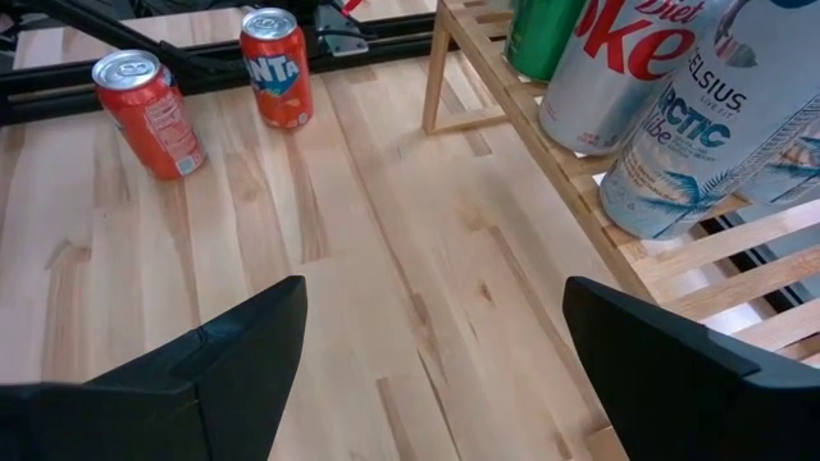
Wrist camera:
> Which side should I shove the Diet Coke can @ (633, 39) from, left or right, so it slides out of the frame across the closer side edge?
left
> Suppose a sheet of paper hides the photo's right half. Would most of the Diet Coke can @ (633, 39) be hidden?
yes
